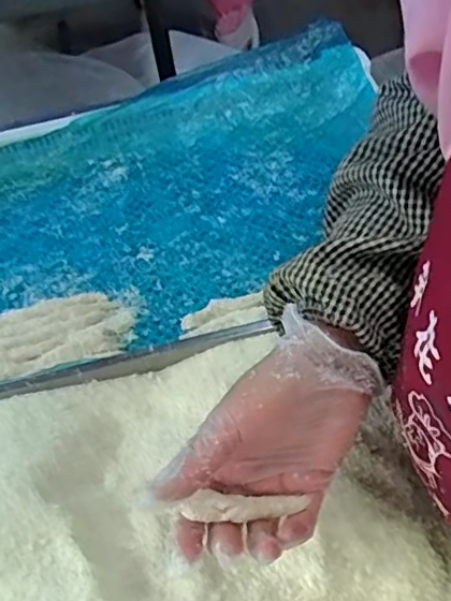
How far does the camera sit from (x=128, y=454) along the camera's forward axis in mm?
486

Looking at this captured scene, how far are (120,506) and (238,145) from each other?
0.506m

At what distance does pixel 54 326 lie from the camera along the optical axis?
0.627 m

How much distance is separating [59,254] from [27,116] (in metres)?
1.132

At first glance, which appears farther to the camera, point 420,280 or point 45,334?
point 45,334

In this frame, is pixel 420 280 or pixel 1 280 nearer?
pixel 420 280

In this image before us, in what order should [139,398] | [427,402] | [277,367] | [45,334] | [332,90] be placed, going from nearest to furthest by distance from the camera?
[427,402], [277,367], [139,398], [45,334], [332,90]

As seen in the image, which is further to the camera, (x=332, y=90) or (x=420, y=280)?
(x=332, y=90)

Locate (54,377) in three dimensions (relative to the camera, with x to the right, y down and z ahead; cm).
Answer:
(-14.7, 6.7, 51.8)

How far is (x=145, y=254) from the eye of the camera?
69.4 centimetres

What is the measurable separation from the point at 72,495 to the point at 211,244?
13.35 inches

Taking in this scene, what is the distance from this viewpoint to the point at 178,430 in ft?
1.603

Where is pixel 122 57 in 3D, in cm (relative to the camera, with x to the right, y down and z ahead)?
(-30.2, -71.2, 194.1)

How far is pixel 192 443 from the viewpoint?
0.334 m

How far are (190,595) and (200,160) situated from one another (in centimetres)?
55.0

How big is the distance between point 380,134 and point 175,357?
0.253m

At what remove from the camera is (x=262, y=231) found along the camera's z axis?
2.300 ft

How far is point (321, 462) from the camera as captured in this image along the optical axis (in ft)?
1.183

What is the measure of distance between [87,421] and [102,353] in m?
0.115

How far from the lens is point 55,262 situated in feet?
2.306

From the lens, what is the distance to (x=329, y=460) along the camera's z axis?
36.1 cm

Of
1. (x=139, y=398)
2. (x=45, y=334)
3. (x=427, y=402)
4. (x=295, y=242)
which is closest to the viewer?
(x=427, y=402)

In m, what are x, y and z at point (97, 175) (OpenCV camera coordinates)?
(-0.159, -0.151, 0.789)
